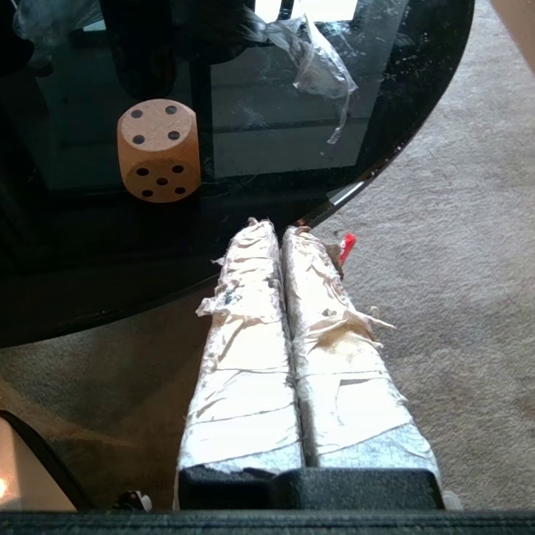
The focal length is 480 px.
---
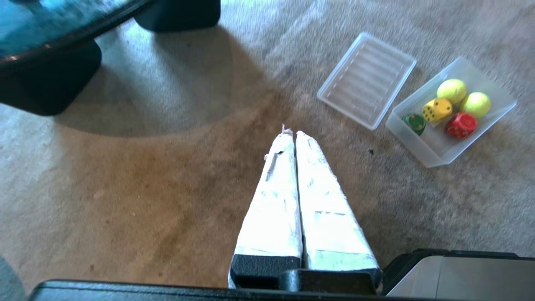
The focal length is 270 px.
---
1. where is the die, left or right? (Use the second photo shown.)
right
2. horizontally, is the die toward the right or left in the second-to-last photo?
left
